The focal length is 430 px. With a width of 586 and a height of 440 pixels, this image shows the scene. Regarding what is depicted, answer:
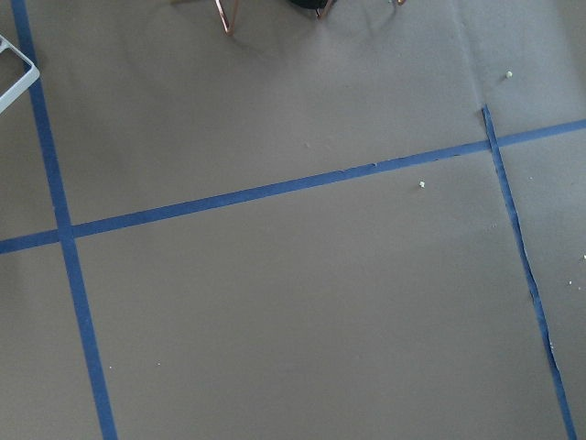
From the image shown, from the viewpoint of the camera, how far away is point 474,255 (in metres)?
0.413

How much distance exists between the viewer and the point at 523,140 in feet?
1.451

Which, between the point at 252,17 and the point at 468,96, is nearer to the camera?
the point at 252,17

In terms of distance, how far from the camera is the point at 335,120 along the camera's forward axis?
0.391m

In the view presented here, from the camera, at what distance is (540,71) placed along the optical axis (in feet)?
1.500

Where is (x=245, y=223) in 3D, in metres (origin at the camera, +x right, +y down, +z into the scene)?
(-0.040, 0.000, 0.360)

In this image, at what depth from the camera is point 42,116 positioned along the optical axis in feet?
1.081

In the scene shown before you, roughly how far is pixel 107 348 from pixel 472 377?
321 millimetres

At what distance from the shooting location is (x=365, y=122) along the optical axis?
15.69 inches

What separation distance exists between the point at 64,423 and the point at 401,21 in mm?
455

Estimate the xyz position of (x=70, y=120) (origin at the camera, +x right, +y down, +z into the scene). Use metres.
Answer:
(-0.176, -0.080, 0.334)

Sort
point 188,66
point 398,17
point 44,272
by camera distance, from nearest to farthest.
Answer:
point 44,272 → point 188,66 → point 398,17

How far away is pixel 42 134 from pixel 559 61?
1.696ft

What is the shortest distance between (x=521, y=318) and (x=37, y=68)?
483 mm

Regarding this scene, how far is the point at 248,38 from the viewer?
14.91 inches

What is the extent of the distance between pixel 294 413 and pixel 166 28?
34.1 centimetres

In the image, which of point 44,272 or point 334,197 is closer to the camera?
point 44,272

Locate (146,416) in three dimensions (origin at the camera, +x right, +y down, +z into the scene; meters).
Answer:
(-0.112, 0.148, 0.326)

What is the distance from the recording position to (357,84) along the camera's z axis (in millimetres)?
401

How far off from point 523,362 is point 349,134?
278 millimetres

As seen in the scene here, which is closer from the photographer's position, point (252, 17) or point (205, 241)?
point (205, 241)

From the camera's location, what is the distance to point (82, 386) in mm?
317

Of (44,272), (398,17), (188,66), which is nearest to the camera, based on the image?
(44,272)
